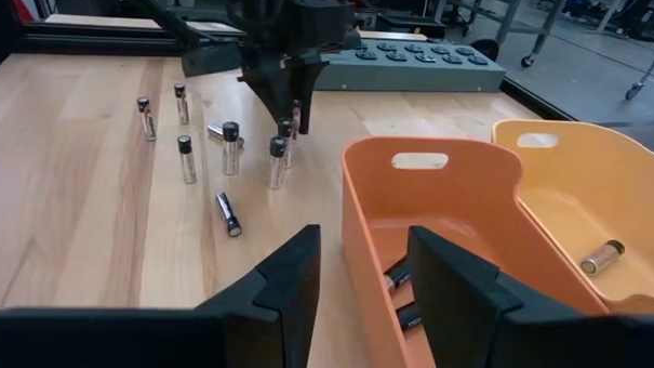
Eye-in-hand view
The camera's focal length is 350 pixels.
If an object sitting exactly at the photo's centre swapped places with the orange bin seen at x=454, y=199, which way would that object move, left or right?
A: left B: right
B

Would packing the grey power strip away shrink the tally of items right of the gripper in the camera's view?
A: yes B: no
A

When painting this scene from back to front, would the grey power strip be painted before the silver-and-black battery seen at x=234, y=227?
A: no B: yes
B

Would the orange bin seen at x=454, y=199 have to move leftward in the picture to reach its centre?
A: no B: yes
B

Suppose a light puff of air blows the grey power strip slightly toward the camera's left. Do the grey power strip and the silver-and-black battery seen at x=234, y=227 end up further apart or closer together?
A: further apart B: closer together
B

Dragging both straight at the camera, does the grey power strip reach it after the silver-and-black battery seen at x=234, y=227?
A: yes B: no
A

